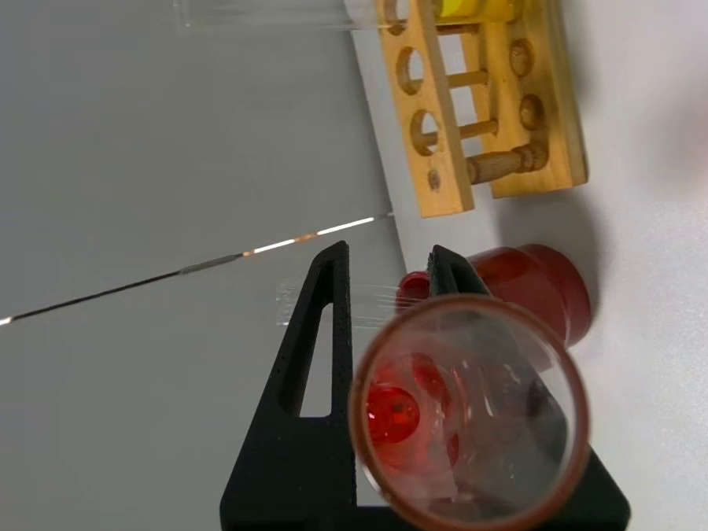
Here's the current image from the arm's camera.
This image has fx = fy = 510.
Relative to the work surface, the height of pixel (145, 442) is 26.2 centimetres.
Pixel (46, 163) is 26.3 centimetres above the work surface.
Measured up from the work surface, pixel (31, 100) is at 26.0 centimetres.
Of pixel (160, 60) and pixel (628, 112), pixel (160, 60) is higher.
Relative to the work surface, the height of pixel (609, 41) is 0.0 centimetres.
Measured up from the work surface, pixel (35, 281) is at 29.6 centimetres.
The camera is 23.8 centimetres above the work surface.
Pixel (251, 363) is 16.4 centimetres above the work surface.
